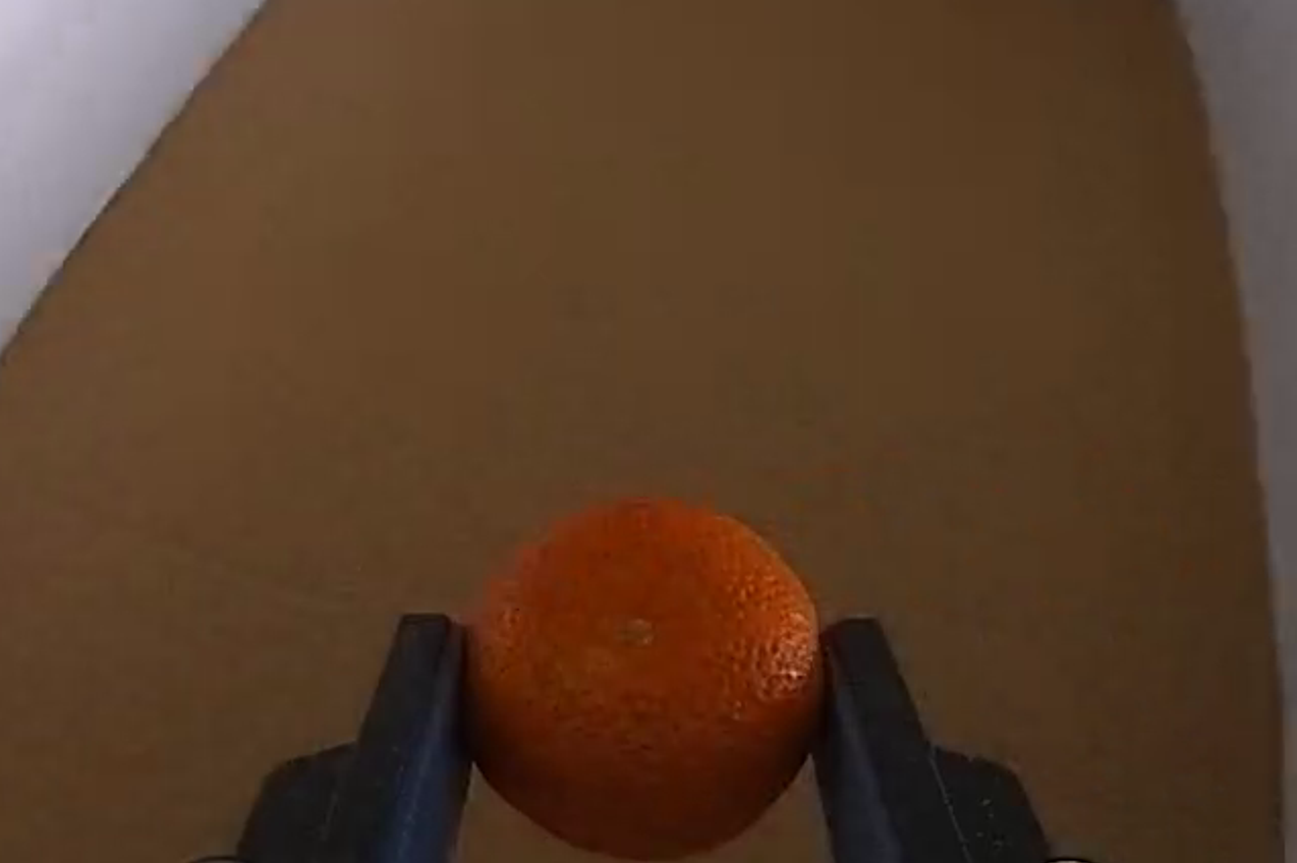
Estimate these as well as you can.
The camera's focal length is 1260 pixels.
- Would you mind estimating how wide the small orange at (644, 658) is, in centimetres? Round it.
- 3 cm
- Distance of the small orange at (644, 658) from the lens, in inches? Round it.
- 4 in
